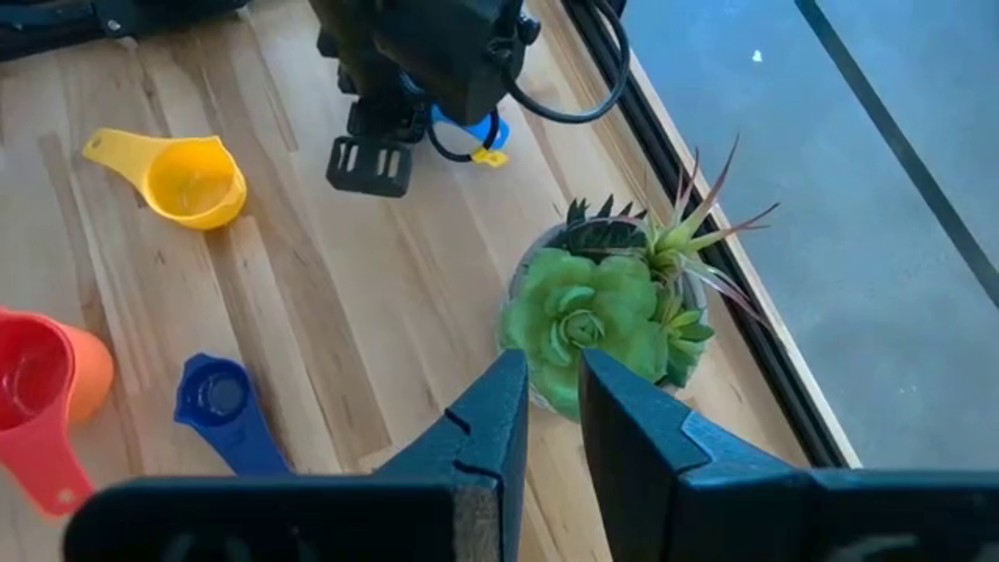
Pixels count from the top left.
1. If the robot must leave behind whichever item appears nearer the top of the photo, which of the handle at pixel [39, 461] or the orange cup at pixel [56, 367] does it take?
the handle
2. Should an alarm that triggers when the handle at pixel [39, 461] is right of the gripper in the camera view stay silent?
yes
